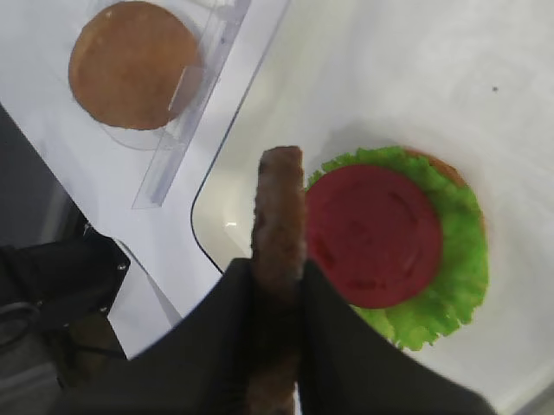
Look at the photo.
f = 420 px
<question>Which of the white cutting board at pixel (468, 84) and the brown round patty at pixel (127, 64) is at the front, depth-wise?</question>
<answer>the white cutting board</answer>
